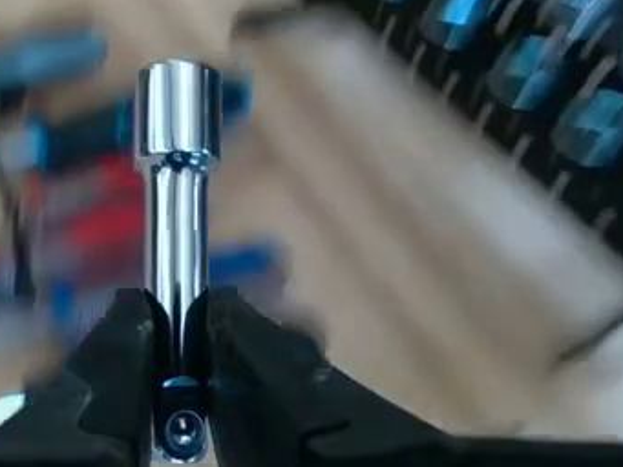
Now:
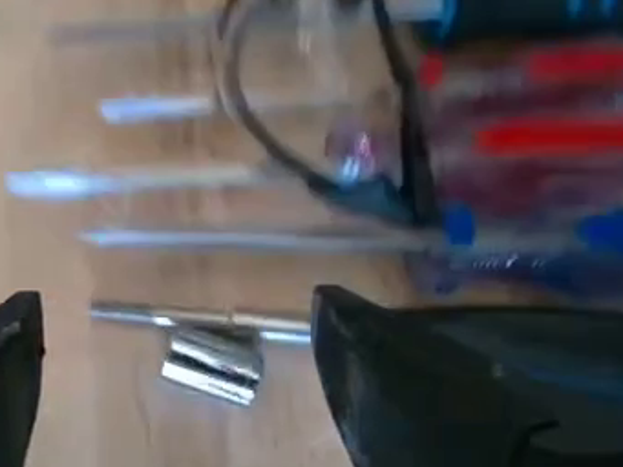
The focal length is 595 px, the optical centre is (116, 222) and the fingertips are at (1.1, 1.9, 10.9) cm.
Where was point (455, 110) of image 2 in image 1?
[56, 221]
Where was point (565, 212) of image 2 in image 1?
[134, 269]
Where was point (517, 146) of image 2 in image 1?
[96, 236]
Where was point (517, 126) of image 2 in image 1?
[93, 222]
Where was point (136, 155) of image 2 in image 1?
out of view
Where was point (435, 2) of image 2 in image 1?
[33, 149]
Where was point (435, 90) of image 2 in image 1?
[40, 210]
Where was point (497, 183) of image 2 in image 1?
[90, 262]
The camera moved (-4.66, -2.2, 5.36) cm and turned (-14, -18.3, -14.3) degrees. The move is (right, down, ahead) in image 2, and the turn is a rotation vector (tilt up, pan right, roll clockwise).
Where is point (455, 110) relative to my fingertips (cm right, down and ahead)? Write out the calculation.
Same point in image 1: (56, 221)
Lens distortion: small
Without the rotation = (56, 221) rotated by (14, 18.3, 14.3) degrees = (270, 80)
Parallax in x = 270 - 455 = -185 px
Pixels from centre = 270 - 116 = 154 px
Depth = (focal length · move right - pixels from centre · move ahead) / parallax = (595 · (-4.66) - 154 · 5.36) / (-185) = (-2772.7 - 825.44) / (-185) = -3598.14 / (-185) = 19.4 cm
Right of the camera ≈ 11.2 cm
Down from the camera ≈ -3.7 cm
Offset = (right, down, depth) - fingertips = (11.2, -3.7, 19.4) - (1.1, 1.9, 10.9) = (10.1, -5.6, 8.5) cm
Between the fingers? no
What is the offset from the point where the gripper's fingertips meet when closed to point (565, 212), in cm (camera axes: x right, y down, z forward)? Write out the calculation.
Same point in image 1: (134, 269)
Lens distortion: small
Without the rotation = (134, 269) rotated by (14, 18.3, 14.3) degrees = (339, 150)
Parallax in x = 339 - 565 = -226 px
Pixels from centre = 339 - 116 = 223 px
Depth = (focal length · move right - pixels from centre · move ahead) / parallax = (595 · (-4.66) - 223 · 5.36) / (-226) = (-2772.7 - 1195.28) / (-226) = -3967.98 / (-226) = 17.6 cm
Right of the camera ≈ 13.5 cm
Down from the camera ≈ -0.3 cm
Offset = (right, down, depth) - fingertips = (13.5, -0.3, 17.6) - (1.1, 1.9, 10.9) = (12.4, -2.2, 6.7) cm
Between the fingers? no
